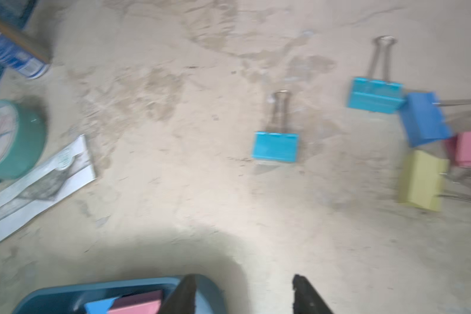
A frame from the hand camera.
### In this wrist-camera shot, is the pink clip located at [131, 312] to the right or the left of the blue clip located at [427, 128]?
left

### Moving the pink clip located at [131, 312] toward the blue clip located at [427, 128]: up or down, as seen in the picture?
up

